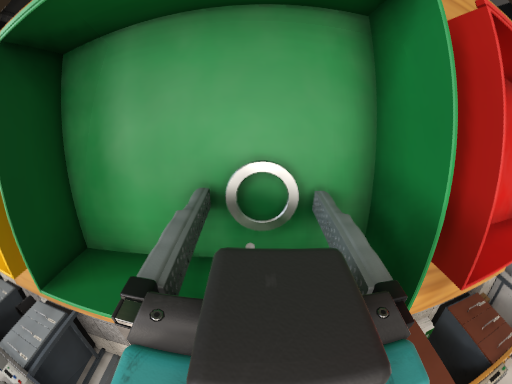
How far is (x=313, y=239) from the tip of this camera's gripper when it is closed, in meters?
0.06

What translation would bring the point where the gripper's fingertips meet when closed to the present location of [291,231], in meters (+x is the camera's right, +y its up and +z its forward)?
(0.025, -0.028, 0.012)

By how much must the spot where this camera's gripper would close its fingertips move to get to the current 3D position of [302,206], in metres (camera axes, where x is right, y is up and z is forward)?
(0.033, -0.006, 0.005)

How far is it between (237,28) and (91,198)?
0.661ft

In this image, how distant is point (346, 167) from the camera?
0.16 m

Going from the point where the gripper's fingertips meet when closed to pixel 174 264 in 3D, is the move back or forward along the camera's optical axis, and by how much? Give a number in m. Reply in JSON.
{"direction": "back", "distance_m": 0.081}

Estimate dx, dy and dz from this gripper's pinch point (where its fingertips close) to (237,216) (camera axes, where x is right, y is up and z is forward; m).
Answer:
(-0.020, -0.014, 0.004)

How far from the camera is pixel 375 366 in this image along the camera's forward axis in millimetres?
22

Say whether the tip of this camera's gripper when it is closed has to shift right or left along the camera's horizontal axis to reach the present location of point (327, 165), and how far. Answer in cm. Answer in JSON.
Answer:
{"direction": "right", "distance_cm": 5.1}

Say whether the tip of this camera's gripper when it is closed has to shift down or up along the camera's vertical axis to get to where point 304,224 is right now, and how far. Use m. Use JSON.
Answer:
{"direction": "down", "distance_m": 0.022}

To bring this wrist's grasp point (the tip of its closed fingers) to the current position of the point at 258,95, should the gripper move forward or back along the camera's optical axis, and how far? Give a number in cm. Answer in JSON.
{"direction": "back", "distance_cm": 2.0}

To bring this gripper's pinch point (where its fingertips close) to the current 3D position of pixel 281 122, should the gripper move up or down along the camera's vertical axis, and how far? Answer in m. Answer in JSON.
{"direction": "up", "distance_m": 0.057}

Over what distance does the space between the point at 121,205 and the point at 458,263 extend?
299 millimetres

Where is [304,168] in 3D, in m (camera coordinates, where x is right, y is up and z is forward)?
(0.037, 0.018, 0.165)

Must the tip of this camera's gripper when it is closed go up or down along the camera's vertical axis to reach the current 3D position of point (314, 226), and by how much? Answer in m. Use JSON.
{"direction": "down", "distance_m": 0.024}

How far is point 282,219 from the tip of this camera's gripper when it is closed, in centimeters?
2.4

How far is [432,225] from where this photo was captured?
94mm

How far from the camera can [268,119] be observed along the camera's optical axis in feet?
0.51

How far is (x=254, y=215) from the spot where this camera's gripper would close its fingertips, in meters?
0.02

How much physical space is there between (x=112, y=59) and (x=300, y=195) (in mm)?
202
